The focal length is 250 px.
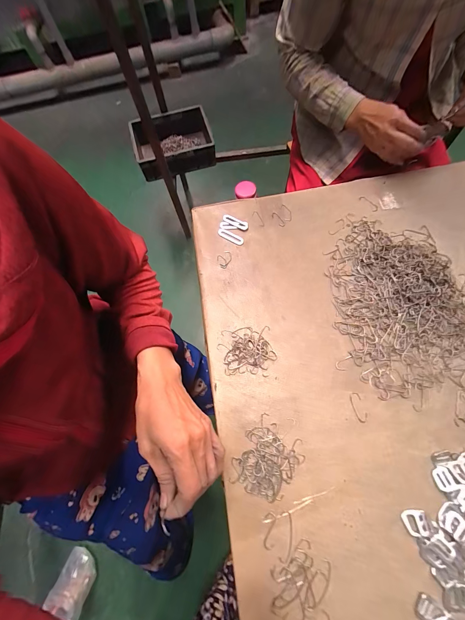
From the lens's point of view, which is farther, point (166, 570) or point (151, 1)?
point (151, 1)

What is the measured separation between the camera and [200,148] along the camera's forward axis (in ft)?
3.52

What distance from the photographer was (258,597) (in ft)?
0.98

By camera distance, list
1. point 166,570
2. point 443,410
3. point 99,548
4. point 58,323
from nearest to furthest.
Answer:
point 58,323
point 443,410
point 166,570
point 99,548

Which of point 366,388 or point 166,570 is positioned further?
point 166,570

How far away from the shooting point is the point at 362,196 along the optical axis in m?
0.50

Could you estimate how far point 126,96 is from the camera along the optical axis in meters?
1.93

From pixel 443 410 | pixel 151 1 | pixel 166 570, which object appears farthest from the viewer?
pixel 151 1

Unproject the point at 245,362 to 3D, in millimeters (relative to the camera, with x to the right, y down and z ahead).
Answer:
(21, 82, 400)

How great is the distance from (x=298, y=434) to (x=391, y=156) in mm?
543

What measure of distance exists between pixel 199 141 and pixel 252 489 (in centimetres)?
133.6

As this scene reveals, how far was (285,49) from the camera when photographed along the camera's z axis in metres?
0.50

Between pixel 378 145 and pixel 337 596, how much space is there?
697 mm

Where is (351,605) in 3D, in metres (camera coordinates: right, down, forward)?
(0.137, 0.339, 0.293)

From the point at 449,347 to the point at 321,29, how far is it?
22.98 inches

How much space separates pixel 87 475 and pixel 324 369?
397 mm

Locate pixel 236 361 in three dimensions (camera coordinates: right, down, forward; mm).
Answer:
(7, 81, 402)

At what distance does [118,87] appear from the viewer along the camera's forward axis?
1892mm

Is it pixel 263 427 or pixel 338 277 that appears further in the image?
pixel 338 277

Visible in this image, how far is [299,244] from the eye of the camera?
0.47 meters

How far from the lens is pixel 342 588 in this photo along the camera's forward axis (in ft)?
0.98

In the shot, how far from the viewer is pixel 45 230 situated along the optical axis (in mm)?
200

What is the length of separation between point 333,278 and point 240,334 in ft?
0.62
